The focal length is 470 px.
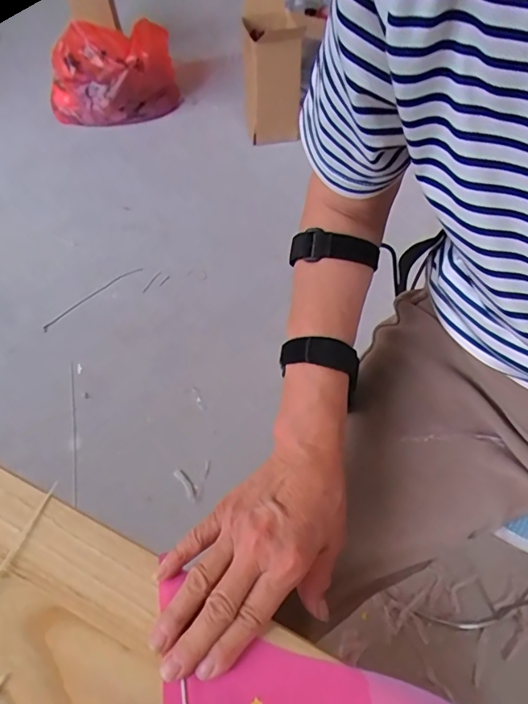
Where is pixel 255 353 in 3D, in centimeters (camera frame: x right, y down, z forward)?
(-1.9, 0.3, 106.4)

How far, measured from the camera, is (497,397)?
1.205 ft

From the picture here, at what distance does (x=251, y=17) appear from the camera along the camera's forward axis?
124.1 cm

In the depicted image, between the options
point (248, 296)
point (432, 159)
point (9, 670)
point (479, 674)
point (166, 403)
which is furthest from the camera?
point (248, 296)

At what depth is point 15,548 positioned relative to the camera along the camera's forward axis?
35.5 cm

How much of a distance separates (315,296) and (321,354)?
0.166ft

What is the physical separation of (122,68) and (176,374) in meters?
0.89

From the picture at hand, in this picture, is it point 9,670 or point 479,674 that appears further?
point 479,674

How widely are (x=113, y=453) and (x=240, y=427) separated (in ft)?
0.85

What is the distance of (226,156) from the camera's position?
139.9cm

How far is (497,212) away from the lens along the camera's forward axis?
0.26m

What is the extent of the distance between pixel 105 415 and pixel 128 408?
0.159ft

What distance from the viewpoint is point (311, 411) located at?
1.160 feet

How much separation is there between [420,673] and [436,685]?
28 mm

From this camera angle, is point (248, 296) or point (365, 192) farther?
point (248, 296)

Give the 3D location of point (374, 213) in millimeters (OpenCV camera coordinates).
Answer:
(92, -115, 388)

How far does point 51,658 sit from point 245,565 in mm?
143

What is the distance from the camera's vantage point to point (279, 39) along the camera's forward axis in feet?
4.03

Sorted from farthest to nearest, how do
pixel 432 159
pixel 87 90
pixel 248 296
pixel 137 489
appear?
1. pixel 87 90
2. pixel 248 296
3. pixel 137 489
4. pixel 432 159

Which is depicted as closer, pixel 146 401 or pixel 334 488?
pixel 334 488

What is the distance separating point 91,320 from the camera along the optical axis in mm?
1103

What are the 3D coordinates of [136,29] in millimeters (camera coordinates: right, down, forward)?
(-356, -898, 1298)

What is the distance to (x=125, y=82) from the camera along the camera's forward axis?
4.341 feet
